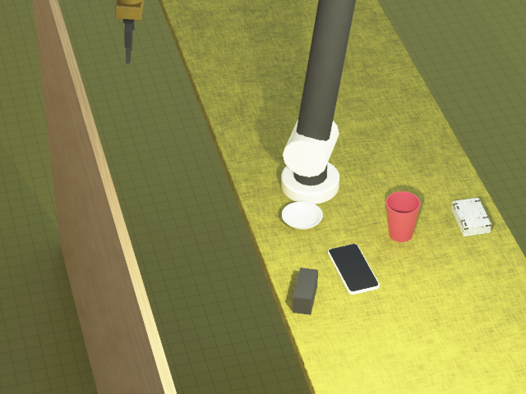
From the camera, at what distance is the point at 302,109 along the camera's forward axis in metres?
3.540

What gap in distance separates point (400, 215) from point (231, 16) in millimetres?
980

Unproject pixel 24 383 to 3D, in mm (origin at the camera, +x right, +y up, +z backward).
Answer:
(-662, -519, -4475)

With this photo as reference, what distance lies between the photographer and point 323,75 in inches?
135.65

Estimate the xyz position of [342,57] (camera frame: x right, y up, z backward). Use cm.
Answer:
(16.8, 29.8, -342.8)

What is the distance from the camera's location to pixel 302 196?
3.643m

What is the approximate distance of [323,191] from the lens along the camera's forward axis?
11.948ft

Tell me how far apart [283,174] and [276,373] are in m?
0.982

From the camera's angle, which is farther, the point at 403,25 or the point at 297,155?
the point at 403,25

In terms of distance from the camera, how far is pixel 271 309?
4.696 metres

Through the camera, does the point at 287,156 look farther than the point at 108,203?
Yes

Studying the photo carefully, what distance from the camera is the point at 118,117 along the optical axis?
539.3 centimetres

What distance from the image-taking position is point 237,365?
4526 mm

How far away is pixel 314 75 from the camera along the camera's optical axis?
3.456m

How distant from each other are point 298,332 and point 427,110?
2.706 feet

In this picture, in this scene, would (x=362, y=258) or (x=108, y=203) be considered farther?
(x=362, y=258)

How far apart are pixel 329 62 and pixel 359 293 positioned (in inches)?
19.49
